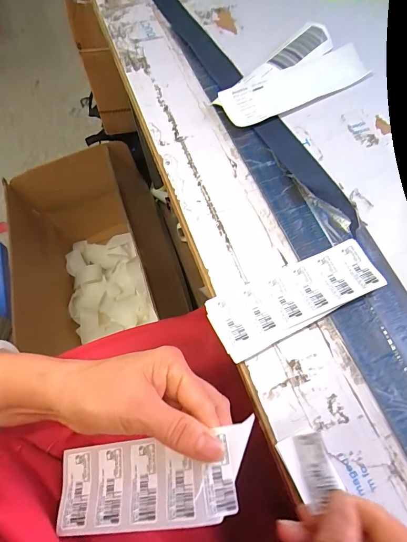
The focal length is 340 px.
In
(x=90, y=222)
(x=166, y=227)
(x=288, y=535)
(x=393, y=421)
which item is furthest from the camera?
(x=90, y=222)

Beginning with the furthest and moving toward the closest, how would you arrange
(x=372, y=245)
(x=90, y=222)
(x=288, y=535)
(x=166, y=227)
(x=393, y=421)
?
(x=90, y=222) > (x=166, y=227) > (x=372, y=245) > (x=393, y=421) > (x=288, y=535)

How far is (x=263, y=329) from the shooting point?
296 millimetres

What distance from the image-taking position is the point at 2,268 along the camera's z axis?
3.544 ft

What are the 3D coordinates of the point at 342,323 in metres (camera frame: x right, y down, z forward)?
(0.124, 0.047, 0.307)

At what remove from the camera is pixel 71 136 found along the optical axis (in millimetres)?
1442

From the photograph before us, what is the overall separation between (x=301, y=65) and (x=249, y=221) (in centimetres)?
24.4

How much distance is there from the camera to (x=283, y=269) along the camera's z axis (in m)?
0.327

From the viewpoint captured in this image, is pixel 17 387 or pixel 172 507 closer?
pixel 172 507

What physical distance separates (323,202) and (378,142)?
0.118 meters

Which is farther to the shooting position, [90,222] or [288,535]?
[90,222]

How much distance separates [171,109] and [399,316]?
14.21 inches

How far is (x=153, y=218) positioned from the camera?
0.972m

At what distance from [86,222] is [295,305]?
3.210 feet

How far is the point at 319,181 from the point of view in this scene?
1.222ft

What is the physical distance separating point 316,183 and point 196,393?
25.8 centimetres

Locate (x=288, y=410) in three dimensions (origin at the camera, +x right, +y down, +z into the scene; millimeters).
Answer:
(70, 115, 280)

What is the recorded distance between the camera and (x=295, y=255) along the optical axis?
34.1cm

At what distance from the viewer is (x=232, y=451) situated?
217mm

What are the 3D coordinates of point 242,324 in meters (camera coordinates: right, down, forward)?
(0.034, 0.047, 0.300)

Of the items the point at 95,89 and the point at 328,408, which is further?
the point at 95,89

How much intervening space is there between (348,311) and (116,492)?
0.771ft

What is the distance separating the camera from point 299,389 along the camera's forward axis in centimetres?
28.7
